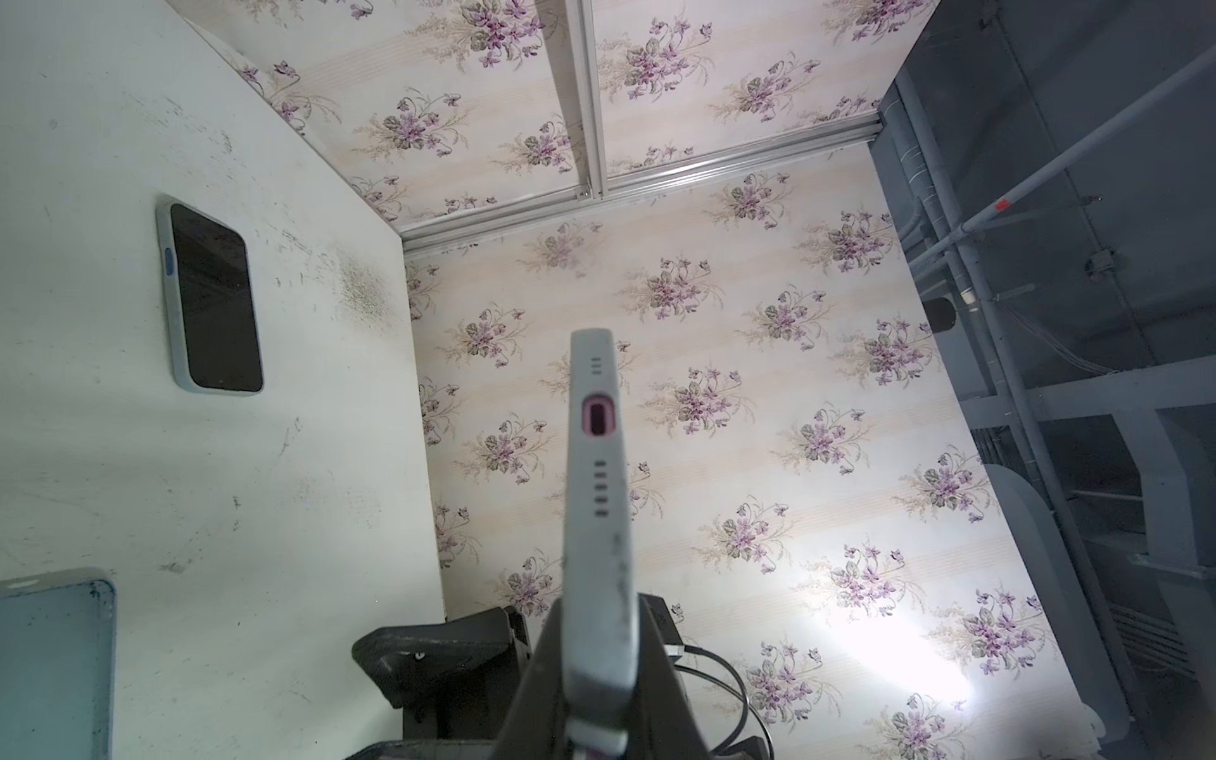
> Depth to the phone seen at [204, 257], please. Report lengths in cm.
approximately 36.3cm
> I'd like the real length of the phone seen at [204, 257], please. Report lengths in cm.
approximately 14.9cm
